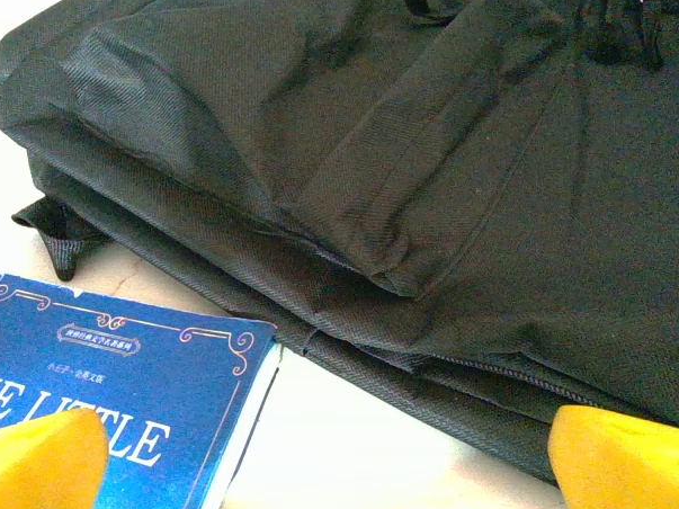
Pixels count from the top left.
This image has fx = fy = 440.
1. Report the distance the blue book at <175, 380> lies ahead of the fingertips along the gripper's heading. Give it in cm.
5.9 centimeters
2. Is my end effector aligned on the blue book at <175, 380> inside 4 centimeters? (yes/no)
no
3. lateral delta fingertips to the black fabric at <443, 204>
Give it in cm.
4.8 centimeters right
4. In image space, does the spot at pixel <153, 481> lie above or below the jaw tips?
below
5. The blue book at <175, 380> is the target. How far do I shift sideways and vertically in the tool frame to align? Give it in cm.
5.6 centimeters left and 3.9 centimeters down
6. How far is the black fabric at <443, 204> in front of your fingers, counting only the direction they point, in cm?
10.6 centimeters
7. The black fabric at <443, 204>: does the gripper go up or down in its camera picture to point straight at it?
up
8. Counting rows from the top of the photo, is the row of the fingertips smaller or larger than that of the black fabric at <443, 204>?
larger
